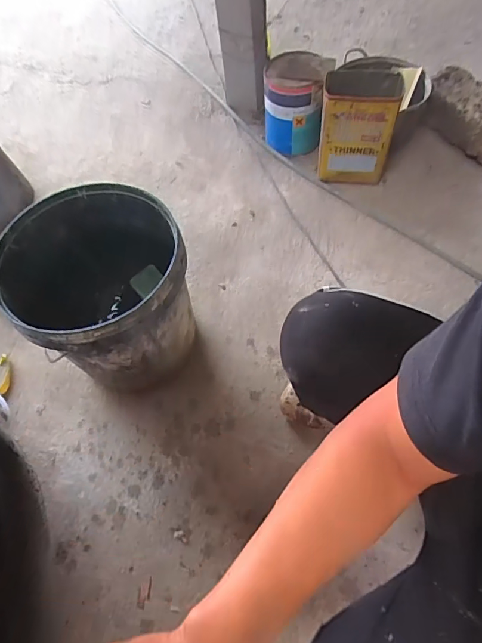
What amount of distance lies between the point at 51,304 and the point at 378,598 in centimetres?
69.5

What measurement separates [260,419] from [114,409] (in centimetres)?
31.7

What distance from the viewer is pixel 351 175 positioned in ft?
3.656

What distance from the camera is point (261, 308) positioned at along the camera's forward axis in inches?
38.00

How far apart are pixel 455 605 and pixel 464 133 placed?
3.700 ft

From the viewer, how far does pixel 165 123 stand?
1283mm

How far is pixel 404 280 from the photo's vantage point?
0.905 m

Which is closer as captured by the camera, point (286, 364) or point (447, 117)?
point (286, 364)

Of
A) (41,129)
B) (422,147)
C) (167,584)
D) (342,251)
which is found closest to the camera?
(167,584)

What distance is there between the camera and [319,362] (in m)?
0.421

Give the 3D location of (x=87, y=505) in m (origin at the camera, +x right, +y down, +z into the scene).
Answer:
(-0.290, 0.348, 0.784)

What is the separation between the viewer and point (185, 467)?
80.0cm

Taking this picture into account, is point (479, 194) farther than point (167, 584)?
Yes

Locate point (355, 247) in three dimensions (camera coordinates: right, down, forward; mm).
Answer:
(282, -183, 1022)

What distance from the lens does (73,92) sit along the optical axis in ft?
4.572

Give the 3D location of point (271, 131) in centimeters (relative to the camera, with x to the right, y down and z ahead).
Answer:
(8.6, -53.2, 115.8)

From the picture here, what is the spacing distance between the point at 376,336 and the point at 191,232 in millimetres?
742

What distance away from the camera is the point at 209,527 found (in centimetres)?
75.1

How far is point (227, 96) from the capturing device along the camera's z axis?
1.325 metres

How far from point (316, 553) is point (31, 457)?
705 millimetres

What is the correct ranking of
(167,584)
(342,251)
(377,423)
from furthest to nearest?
(342,251), (167,584), (377,423)

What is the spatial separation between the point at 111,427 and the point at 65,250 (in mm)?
365

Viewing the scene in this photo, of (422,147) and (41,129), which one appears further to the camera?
(41,129)
